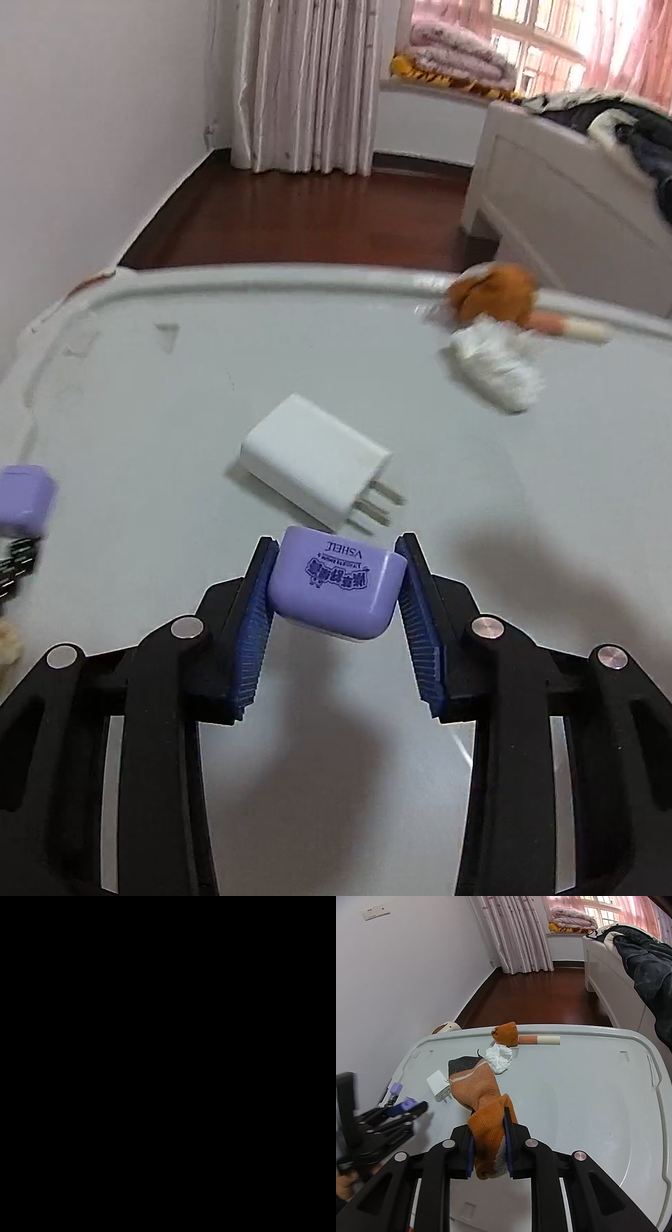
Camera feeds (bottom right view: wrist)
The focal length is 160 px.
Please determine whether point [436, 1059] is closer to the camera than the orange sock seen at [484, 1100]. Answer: no
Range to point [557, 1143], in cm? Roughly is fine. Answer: 18
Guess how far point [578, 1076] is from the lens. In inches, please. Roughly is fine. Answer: 9
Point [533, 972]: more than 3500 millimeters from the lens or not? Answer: no
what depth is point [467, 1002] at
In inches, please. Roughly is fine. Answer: 43
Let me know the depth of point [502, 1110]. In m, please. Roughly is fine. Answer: 0.10
